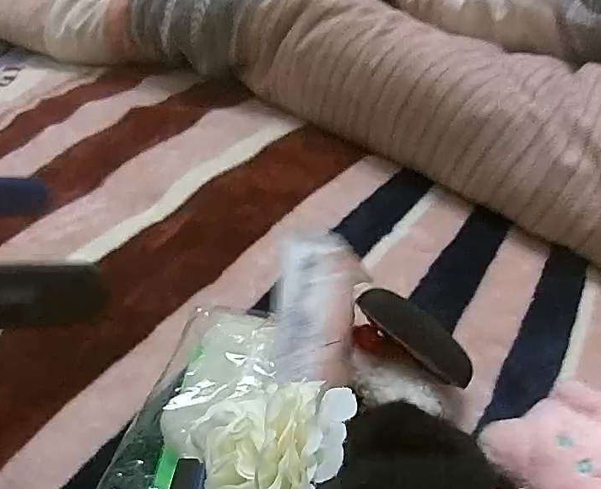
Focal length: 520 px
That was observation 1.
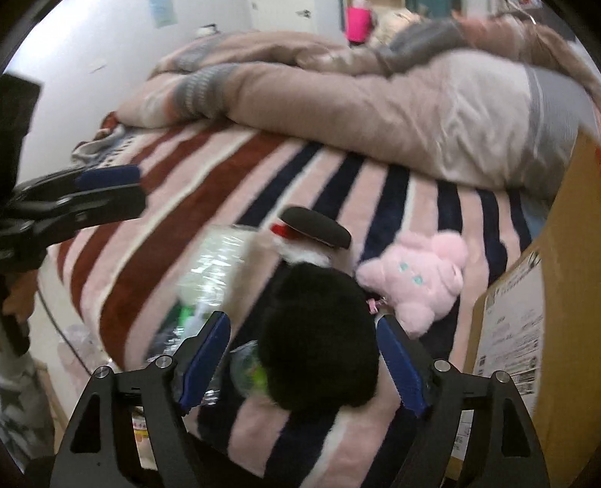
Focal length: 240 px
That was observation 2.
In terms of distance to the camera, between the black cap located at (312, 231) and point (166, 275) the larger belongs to point (166, 275).
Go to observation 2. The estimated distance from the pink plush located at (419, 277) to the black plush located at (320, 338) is 8.9 centimeters.
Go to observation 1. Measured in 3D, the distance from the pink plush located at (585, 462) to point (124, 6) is 58.4 centimeters.
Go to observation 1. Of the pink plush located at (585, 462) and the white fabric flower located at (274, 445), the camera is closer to the white fabric flower.
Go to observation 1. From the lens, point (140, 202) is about 37.6 centimeters away.
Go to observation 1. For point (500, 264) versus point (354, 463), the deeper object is point (500, 264).
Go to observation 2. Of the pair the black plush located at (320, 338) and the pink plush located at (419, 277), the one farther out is the pink plush.
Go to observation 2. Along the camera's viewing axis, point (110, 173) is 13.4 centimeters out.
